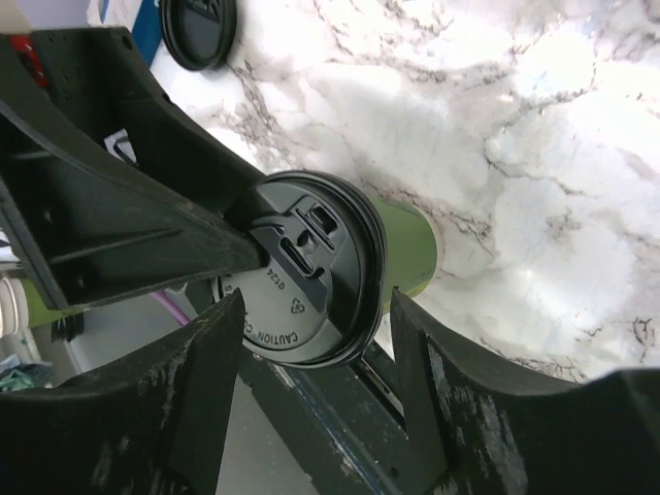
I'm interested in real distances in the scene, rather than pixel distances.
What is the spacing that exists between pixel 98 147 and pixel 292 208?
7.6 centimetres

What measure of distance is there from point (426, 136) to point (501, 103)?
4.8 cm

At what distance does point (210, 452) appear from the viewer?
0.345 ft

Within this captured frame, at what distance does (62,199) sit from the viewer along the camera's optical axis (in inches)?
6.06

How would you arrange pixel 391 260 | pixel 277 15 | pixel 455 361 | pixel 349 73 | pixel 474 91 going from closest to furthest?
pixel 455 361 < pixel 391 260 < pixel 474 91 < pixel 349 73 < pixel 277 15

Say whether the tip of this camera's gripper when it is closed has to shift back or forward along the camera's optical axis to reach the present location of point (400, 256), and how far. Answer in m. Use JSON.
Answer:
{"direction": "forward", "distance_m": 0.043}

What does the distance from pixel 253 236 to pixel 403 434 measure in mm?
202

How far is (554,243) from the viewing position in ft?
0.694

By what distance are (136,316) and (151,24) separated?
37.9 cm

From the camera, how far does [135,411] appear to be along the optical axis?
66 mm

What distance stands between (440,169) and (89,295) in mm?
198

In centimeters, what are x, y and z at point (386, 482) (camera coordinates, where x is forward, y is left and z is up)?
(30.6, -4.1, -17.7)

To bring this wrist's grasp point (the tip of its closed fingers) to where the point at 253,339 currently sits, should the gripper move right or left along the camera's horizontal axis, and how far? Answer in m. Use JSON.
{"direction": "left", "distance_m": 0.029}

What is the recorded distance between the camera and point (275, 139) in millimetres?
345

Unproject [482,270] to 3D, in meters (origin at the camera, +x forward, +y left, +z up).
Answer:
(0.239, -0.088, -0.012)

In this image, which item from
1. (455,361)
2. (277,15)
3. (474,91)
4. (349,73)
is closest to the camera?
(455,361)

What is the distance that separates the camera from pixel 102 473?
0.061 meters

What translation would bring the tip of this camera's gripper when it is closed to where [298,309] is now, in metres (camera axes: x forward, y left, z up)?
(0.018, 0.008, -0.005)

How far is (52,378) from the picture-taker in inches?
72.85

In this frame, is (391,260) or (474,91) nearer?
(391,260)

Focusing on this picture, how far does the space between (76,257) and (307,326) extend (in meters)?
0.099

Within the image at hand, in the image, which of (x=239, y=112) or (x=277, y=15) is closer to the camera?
(x=277, y=15)

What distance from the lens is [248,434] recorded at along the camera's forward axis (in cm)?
42.0

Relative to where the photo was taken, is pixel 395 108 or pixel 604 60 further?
pixel 395 108

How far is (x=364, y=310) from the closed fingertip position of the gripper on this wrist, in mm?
21

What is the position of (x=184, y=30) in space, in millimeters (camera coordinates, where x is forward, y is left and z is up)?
(394, 146, 215)

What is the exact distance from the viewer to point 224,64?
37.9cm
